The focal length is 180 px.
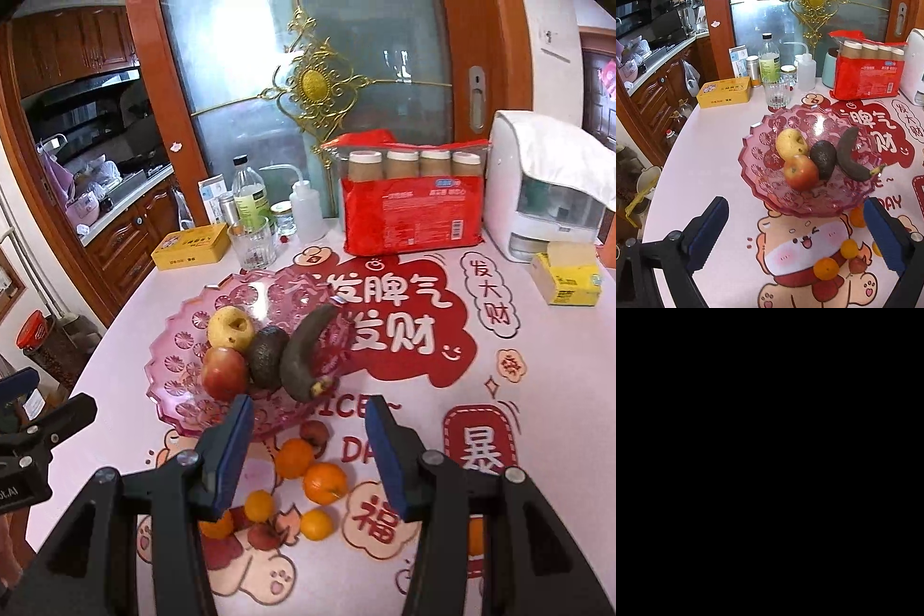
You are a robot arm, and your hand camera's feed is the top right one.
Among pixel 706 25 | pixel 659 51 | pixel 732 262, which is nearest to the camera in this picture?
pixel 732 262

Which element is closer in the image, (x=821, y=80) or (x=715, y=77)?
(x=821, y=80)

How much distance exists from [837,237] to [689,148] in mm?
429

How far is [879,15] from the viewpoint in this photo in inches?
16.49

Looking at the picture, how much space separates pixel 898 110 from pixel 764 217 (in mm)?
548

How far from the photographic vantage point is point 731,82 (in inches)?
22.84

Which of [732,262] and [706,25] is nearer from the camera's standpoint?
[732,262]

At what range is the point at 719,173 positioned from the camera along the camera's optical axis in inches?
15.79

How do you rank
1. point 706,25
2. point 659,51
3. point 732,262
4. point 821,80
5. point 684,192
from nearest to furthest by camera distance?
point 732,262 < point 684,192 < point 821,80 < point 659,51 < point 706,25

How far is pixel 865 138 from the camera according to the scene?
1.110ft

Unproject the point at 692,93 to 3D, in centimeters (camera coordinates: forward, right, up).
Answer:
(161.0, -80.5, 59.9)

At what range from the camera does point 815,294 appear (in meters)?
0.219

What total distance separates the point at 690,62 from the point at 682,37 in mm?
342

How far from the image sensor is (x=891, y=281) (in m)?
0.199

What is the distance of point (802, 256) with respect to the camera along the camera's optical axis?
0.876 ft

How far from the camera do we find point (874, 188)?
25.3 centimetres

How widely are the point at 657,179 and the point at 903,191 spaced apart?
144.3cm

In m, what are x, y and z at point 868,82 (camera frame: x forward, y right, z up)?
(0.469, 0.309, 0.230)

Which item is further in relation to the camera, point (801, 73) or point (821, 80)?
point (821, 80)

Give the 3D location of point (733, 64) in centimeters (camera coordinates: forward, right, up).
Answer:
(59.7, -14.4, 33.0)

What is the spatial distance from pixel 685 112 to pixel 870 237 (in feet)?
5.406

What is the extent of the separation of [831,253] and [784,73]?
0.552 m

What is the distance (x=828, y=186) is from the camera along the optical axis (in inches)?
13.64
